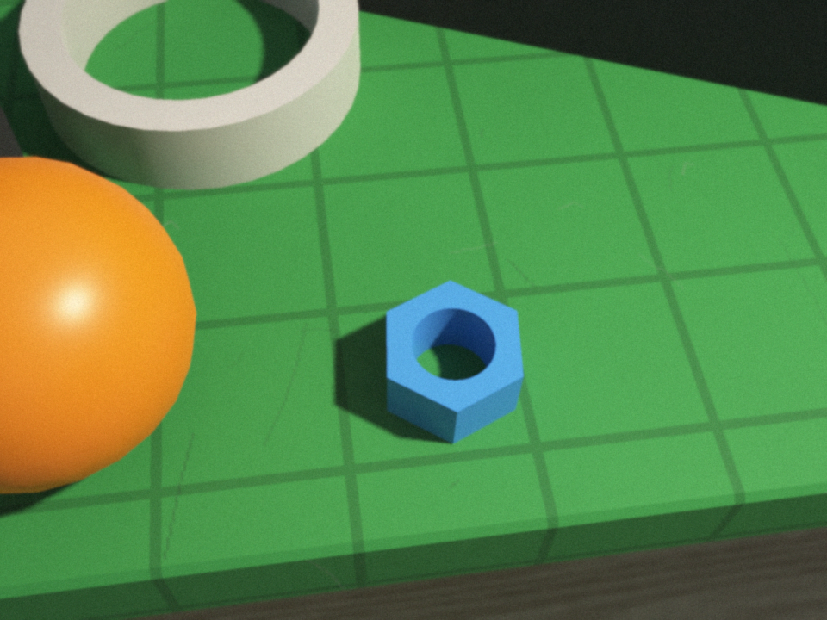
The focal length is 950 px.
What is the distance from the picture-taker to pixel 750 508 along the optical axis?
0.230m

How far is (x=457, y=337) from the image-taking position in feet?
0.800

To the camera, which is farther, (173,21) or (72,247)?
(173,21)

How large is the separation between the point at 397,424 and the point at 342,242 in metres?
0.059

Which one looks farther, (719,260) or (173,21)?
(173,21)

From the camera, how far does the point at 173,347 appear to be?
0.199 metres

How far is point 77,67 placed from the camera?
0.267 m

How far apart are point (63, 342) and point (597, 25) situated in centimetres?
19.7

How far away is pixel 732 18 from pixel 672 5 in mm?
18

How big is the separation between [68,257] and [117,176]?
0.100 metres

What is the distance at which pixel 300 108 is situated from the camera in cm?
26.6

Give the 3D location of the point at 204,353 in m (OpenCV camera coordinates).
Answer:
(-0.054, 0.011, 0.244)

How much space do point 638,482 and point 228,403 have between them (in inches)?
4.02

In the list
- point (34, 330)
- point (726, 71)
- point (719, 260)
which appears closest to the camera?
point (34, 330)

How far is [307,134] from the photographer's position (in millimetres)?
277

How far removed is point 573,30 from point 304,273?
0.121 m

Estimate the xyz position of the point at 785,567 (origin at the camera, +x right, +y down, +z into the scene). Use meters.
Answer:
(0.420, 0.292, 1.069)

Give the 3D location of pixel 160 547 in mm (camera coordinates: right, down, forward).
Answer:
(-58, 54, 215)

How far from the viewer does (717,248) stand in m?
0.267

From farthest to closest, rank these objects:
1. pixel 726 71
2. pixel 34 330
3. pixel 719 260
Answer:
1. pixel 726 71
2. pixel 719 260
3. pixel 34 330

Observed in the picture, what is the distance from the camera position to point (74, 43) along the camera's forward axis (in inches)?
11.46

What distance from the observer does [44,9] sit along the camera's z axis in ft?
0.919
